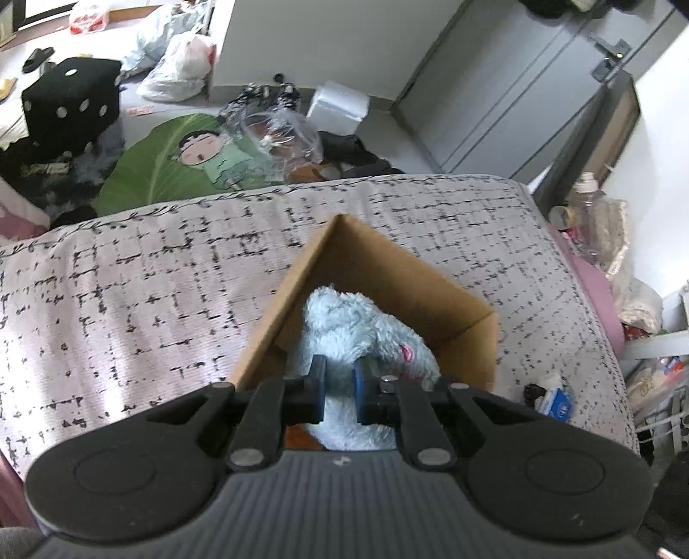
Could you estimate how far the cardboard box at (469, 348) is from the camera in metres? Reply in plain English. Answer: About 0.242 meters from the camera.
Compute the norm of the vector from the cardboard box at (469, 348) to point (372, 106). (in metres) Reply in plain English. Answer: ~1.450 meters
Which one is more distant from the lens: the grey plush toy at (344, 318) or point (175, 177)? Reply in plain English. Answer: Point (175, 177) is farther.
